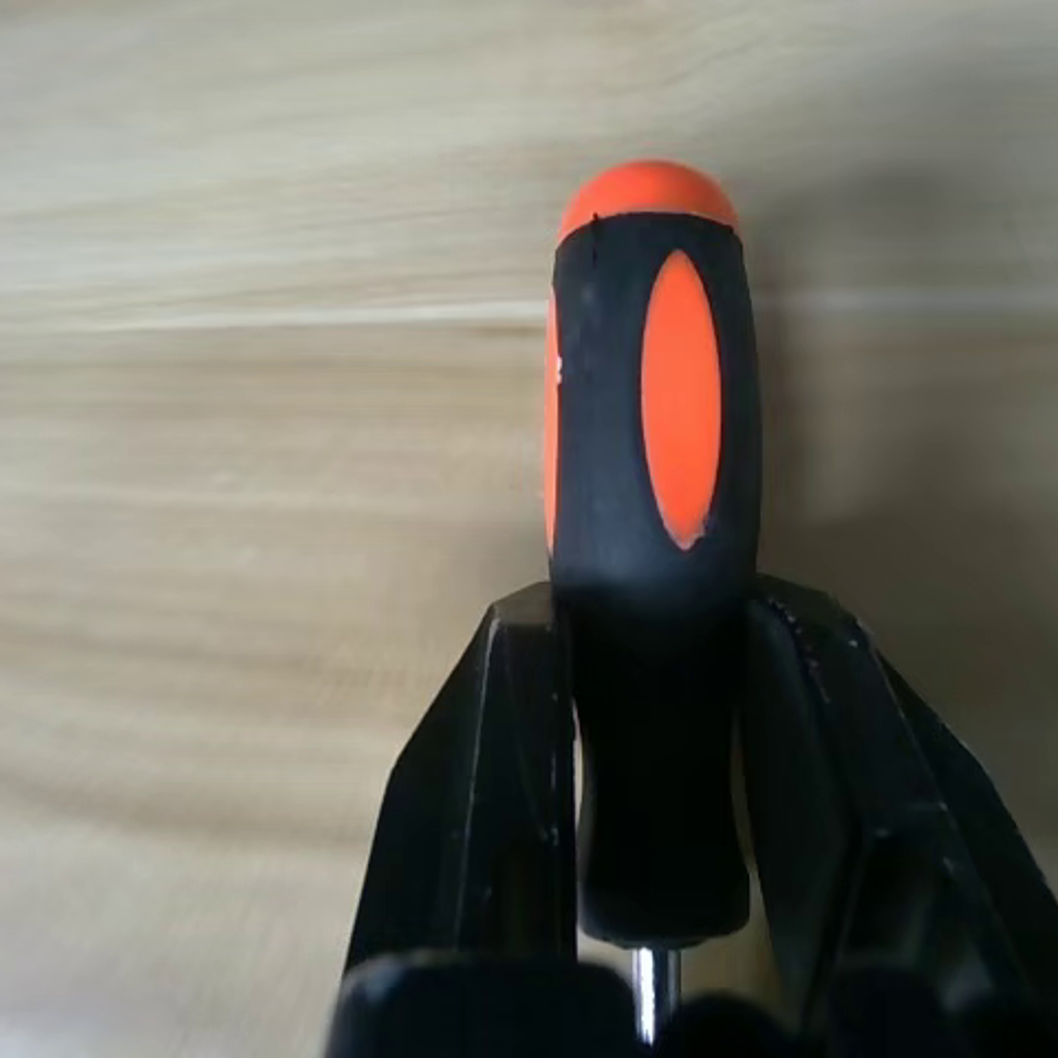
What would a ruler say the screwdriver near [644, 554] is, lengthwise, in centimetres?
8.4 cm

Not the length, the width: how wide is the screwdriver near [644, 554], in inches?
0.8 in

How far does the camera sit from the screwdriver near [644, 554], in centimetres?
8.6 cm

